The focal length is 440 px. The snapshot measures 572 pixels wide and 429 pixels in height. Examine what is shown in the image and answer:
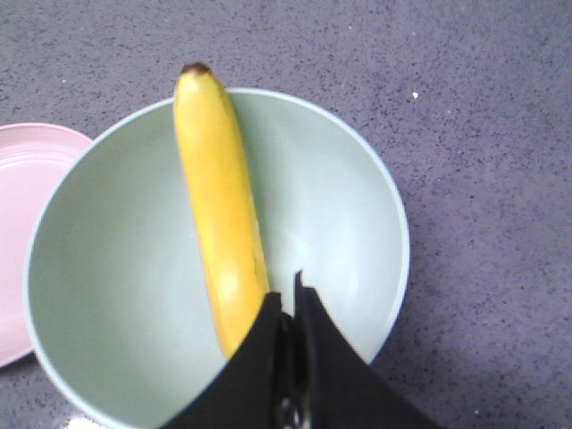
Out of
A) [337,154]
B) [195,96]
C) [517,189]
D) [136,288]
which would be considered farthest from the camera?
[517,189]

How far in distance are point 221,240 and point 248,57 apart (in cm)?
22.9

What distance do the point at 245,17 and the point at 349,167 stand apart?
0.850ft

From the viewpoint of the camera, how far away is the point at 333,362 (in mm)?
79

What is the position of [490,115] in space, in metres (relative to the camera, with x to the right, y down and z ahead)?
(0.176, -0.075, 0.376)

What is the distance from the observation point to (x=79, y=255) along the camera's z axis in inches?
10.35

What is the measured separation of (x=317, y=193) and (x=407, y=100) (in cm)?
14.6

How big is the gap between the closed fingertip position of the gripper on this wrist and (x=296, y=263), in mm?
199

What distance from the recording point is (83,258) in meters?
0.264

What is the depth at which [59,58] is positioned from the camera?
436 millimetres

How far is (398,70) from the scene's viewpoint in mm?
406

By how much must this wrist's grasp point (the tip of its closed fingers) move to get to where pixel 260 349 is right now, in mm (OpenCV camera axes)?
(-7, -4, -32)

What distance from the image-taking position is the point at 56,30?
456mm

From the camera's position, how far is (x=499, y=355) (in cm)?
28.5

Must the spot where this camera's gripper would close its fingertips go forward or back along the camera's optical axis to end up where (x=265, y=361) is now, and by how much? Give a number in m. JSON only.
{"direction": "back", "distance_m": 0.037}

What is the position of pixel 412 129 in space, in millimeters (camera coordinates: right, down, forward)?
(110, -64, 375)

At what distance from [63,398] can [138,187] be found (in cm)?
14.5

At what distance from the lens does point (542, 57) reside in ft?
1.324

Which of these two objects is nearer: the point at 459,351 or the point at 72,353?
the point at 72,353

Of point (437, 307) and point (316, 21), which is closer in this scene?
point (437, 307)

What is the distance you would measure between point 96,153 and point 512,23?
39.5 centimetres

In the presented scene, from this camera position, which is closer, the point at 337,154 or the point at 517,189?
the point at 337,154

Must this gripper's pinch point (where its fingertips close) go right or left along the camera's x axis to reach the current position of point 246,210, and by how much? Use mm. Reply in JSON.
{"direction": "left", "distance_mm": 26}

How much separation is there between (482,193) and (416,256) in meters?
0.076

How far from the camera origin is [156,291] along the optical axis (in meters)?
0.300

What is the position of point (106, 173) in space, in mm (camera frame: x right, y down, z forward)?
(-110, -19, 275)

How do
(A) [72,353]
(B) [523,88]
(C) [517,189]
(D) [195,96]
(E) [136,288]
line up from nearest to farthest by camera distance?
(A) [72,353]
(D) [195,96]
(E) [136,288]
(C) [517,189]
(B) [523,88]
